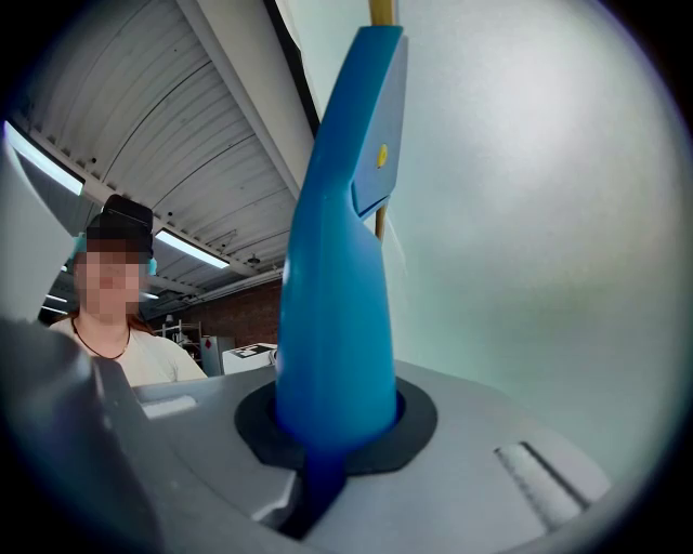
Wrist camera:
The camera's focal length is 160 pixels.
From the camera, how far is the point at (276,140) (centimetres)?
Approx. 97.6 centimetres.

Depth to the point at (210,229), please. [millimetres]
Approx. 1893 millimetres.

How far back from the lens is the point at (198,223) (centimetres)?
Approx. 170.2 centimetres.

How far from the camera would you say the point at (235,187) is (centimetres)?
Approx. 148.0 centimetres.

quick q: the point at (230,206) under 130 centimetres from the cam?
No.

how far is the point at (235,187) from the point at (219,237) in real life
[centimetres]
Approx. 101.9 centimetres.

